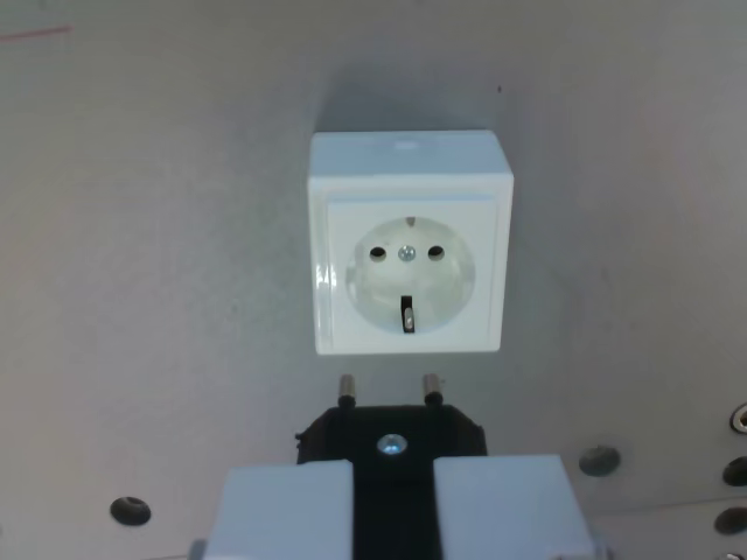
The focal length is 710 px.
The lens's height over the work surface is 24.5 centimetres.
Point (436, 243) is 3.6 centimetres above the work surface.
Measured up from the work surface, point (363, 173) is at 4.4 centimetres.
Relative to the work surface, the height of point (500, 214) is 4.9 centimetres.
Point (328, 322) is 5.1 centimetres above the work surface.
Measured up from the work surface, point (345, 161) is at 3.3 centimetres.
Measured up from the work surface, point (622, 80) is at 0.0 centimetres.
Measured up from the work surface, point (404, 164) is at 3.6 centimetres.
